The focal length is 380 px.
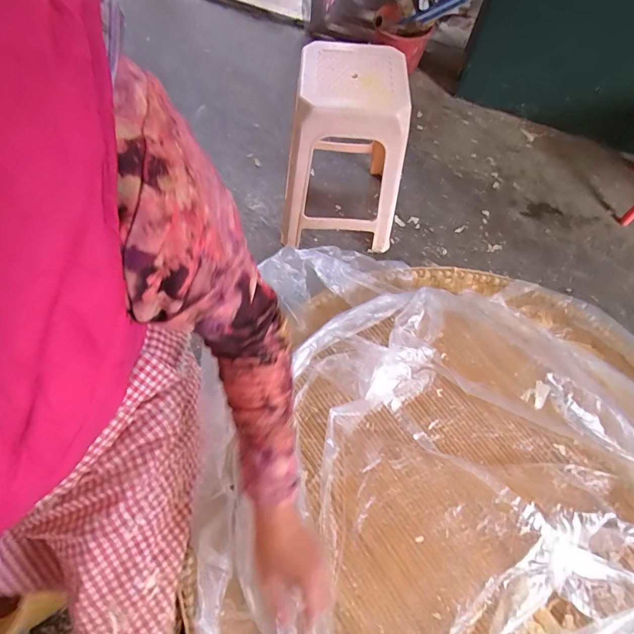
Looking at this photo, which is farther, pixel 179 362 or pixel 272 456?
pixel 179 362

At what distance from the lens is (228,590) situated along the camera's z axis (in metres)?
0.503

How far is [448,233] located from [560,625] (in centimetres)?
104.5

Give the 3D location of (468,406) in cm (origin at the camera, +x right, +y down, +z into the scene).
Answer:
(24.3, 14.3, 61.5)

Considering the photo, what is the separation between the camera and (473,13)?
1731 mm

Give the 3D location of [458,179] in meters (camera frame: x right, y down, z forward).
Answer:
(0.515, -0.500, 1.396)

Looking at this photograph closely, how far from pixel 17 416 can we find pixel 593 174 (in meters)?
1.800

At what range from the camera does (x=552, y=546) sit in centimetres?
49.7

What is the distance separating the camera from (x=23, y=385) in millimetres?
174

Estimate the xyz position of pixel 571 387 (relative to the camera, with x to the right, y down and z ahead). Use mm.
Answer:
(372, 104, 558)

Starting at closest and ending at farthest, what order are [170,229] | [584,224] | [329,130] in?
[170,229]
[329,130]
[584,224]

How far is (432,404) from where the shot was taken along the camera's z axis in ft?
2.009

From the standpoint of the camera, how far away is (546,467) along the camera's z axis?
564 millimetres

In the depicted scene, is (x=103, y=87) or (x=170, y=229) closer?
(x=103, y=87)

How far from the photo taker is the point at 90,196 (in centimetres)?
15.4

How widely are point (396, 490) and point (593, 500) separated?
0.870 ft

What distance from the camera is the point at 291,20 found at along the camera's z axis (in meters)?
1.872

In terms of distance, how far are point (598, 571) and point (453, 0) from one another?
1653mm

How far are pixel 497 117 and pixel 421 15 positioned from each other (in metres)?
0.468

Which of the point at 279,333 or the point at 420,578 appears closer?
the point at 279,333

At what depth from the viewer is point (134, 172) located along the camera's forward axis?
184 millimetres

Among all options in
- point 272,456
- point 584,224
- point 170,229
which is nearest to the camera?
point 170,229

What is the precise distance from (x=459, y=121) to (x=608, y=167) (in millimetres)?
556
